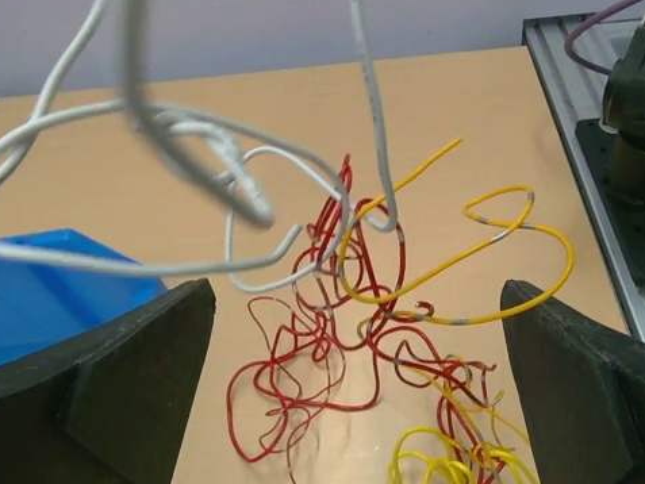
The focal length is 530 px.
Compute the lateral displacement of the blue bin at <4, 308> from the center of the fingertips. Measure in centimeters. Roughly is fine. Just about 27 centimeters left.
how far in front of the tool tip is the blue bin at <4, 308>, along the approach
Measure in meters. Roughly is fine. Roughly 0.12 meters.
